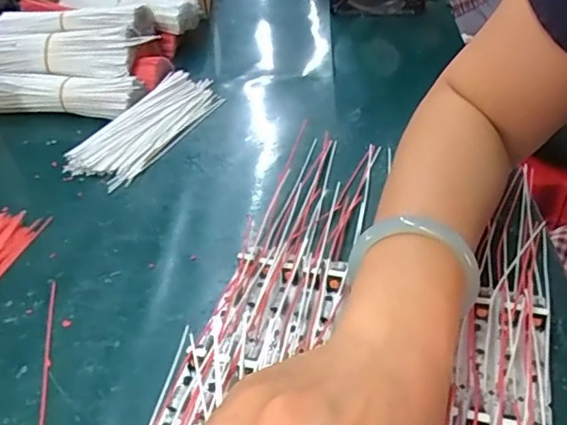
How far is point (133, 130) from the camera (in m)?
0.48
